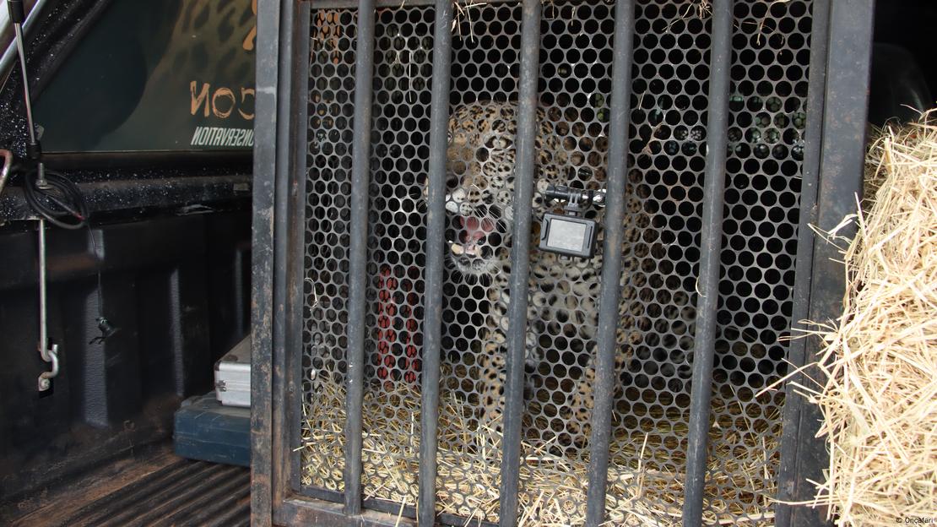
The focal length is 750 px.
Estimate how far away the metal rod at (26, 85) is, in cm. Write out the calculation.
Edges: (17, 23), (33, 145)
True size ≈ 36.3 cm
Apparent size = √((33 - 17)² + (145 - 23)²) = 123 px
Distance = focal length · true size / apparent size = 750 · 36.3 / 123 = 221.3 cm
